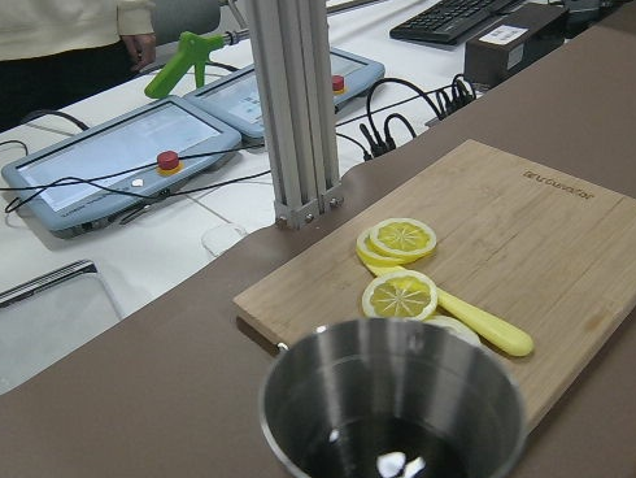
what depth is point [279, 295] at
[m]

0.494

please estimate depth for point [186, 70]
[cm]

102.1

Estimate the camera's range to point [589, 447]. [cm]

38.1

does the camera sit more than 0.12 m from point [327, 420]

Yes

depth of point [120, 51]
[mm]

1385

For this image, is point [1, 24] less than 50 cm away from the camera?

No

